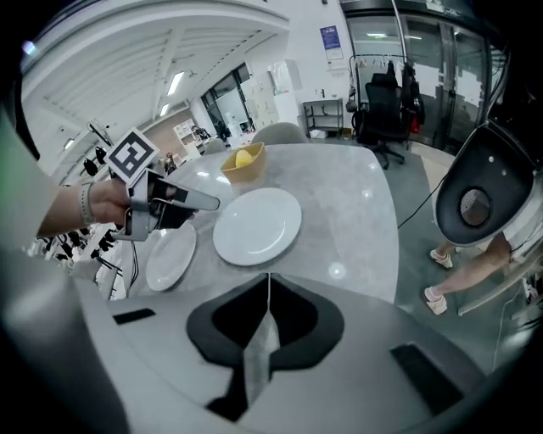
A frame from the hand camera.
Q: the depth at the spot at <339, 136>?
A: 2252 millimetres
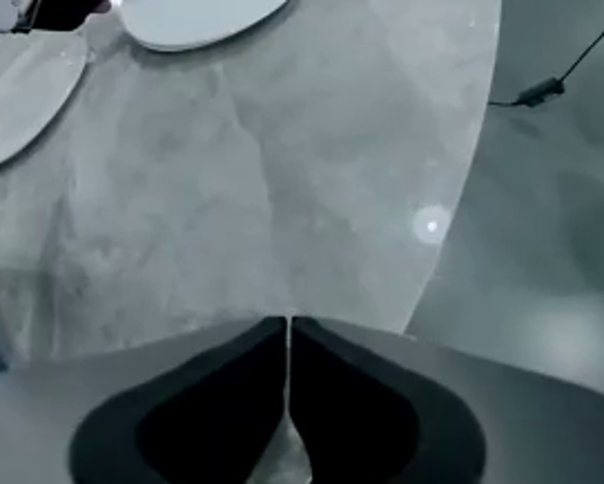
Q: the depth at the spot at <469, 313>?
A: 864 millimetres
